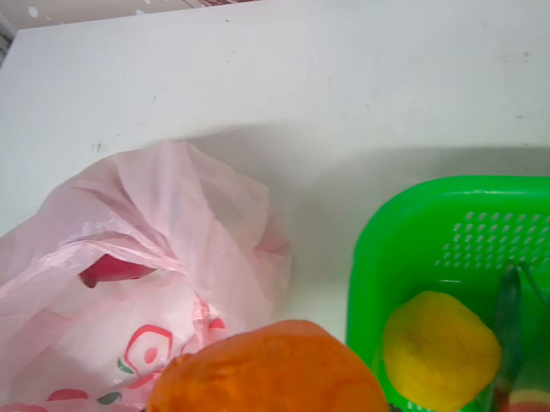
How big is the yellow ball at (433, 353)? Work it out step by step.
Real size ≈ 6.8 cm
Opposite edges: (396, 390), (475, 314)
Size in the image = √((475 − 396)² + (390 − 314)²) = 110 px
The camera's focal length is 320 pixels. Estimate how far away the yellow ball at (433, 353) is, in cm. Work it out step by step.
Distance = focal length × real size / size in the image = 320 × 6.8 / 110 = 19.8 cm
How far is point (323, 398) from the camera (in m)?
0.066
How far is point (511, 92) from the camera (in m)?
0.312
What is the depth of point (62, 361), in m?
0.309
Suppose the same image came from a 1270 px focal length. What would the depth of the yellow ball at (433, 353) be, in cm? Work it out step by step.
Distance = focal length × real size / size in the image = 1270 × 6.8 / 110 = 78.5 cm
